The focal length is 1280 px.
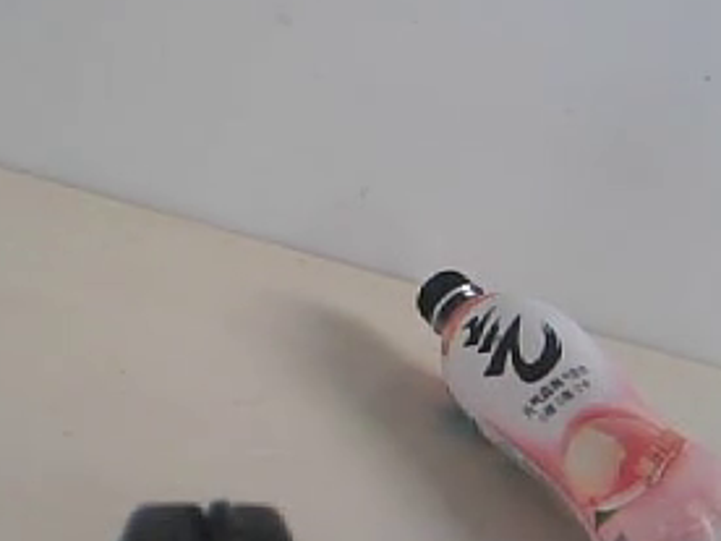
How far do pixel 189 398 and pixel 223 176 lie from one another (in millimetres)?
189

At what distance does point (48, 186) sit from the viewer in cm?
66.2

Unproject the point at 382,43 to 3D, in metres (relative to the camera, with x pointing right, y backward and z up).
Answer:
(0.011, -0.656, 0.115)

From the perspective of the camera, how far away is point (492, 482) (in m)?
0.560

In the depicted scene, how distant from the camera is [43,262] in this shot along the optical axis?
1.910ft

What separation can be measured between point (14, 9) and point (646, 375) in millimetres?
397

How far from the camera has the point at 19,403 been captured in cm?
47.0

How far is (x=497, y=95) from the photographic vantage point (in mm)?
681

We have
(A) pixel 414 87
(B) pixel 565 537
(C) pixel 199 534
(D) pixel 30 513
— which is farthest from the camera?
(A) pixel 414 87

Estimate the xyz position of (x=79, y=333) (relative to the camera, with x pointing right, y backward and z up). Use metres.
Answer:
(-0.119, -0.536, -0.027)

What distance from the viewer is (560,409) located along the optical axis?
0.529 meters

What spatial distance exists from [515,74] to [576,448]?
233 mm

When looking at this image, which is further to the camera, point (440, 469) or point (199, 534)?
point (440, 469)

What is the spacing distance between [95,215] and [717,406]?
35.9cm

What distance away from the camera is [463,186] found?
70.6 centimetres

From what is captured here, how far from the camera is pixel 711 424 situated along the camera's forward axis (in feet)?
2.362

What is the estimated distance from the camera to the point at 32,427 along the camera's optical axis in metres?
0.460

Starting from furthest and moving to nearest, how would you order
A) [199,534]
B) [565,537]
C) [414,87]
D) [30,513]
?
[414,87]
[565,537]
[30,513]
[199,534]

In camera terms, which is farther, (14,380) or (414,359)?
(414,359)

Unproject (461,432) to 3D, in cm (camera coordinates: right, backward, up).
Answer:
(4.5, -59.2, -7.3)

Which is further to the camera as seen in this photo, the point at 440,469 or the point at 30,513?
the point at 440,469

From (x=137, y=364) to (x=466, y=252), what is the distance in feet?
0.826

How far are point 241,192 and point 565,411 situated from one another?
237 millimetres
